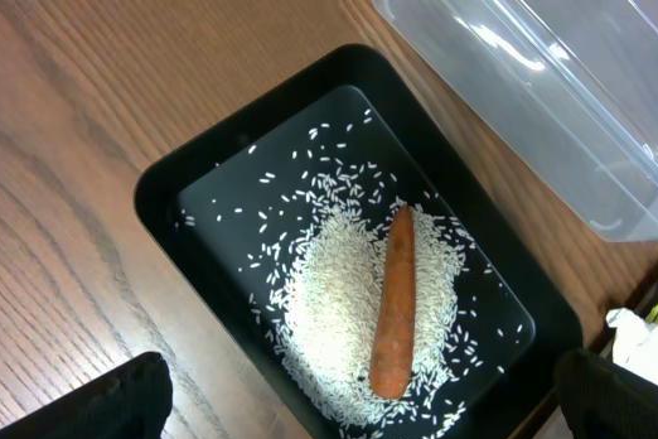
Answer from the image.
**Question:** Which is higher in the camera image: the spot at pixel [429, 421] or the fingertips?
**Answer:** The fingertips

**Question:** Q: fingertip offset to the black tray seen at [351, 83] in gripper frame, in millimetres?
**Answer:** Left: 8 millimeters, up: 34 millimeters, forward: 250 millimeters

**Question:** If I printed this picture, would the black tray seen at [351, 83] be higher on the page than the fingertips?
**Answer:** Yes

